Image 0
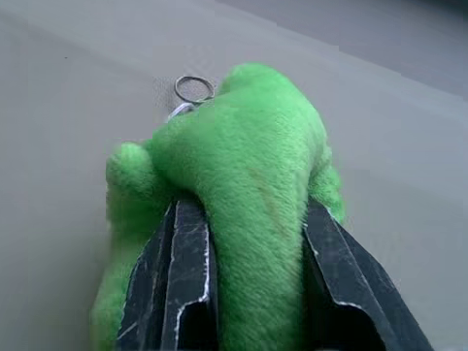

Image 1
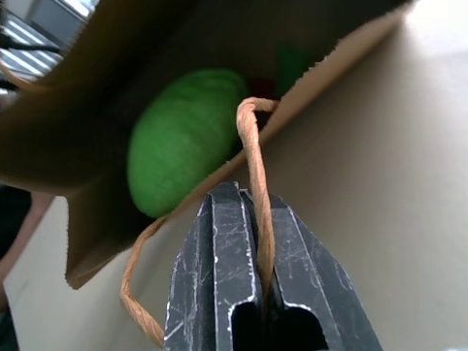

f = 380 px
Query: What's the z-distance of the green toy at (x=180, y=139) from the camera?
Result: 20.0 cm
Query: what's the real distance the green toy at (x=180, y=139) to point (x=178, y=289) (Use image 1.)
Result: 14.4 cm
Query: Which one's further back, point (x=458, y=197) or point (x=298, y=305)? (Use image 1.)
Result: point (x=458, y=197)
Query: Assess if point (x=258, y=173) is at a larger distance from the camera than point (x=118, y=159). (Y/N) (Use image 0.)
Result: N
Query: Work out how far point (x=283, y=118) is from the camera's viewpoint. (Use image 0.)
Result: 8.9 cm
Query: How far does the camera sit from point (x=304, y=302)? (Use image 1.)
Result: 6.0 cm
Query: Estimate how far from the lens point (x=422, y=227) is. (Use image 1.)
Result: 16.2 cm
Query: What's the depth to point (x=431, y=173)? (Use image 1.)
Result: 16.9 cm
